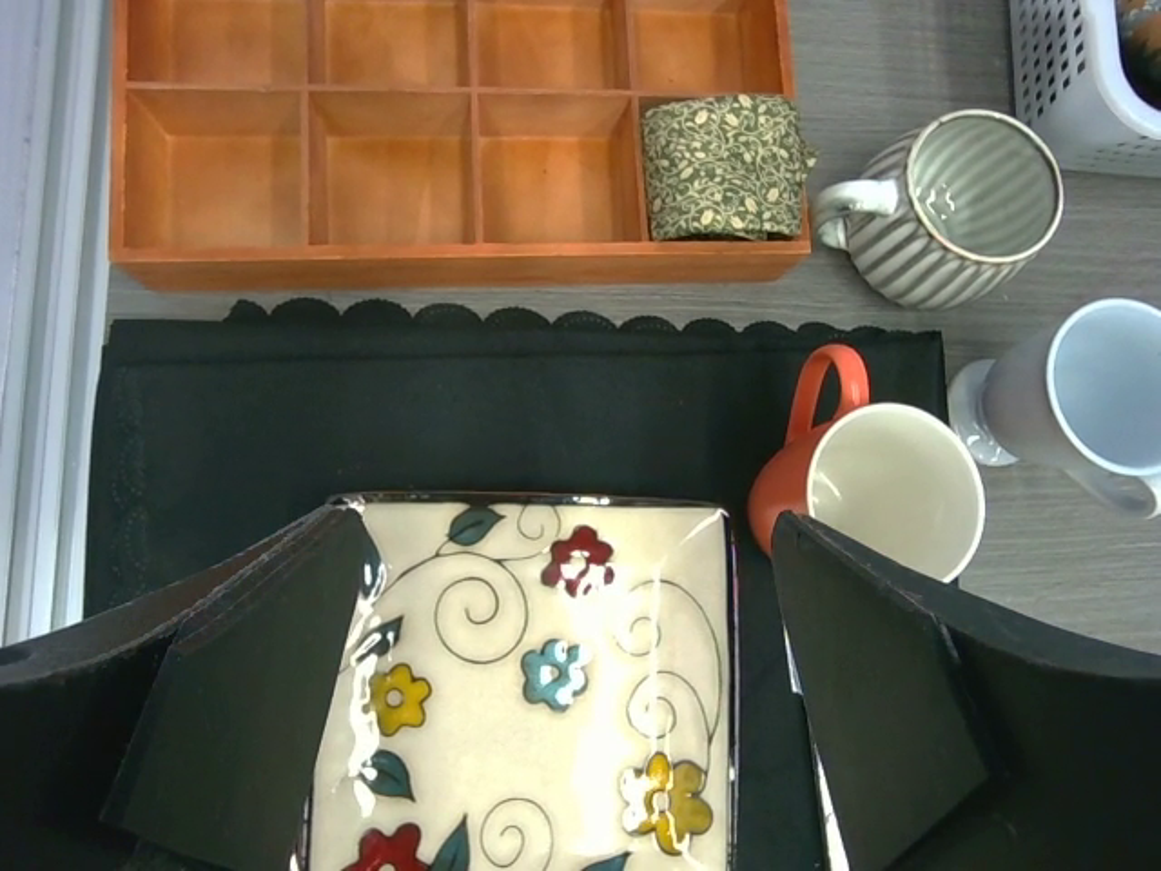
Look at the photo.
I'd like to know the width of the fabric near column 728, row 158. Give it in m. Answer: 0.084 m, roughly.
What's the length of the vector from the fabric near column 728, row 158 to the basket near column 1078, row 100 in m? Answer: Somewhere around 0.207 m.
